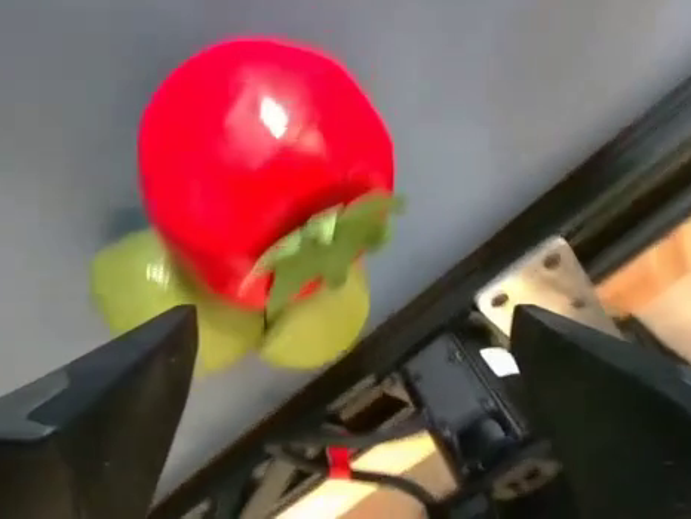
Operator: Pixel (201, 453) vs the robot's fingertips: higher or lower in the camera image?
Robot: lower
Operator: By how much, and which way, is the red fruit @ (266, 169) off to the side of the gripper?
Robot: left: 24 mm
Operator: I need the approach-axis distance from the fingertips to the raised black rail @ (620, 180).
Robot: 137 mm
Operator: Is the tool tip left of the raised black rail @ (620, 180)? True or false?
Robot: true
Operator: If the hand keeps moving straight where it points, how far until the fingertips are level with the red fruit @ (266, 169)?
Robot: 16 mm
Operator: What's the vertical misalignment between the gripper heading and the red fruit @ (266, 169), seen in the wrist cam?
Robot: up: 34 mm
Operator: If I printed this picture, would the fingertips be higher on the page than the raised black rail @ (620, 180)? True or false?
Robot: false
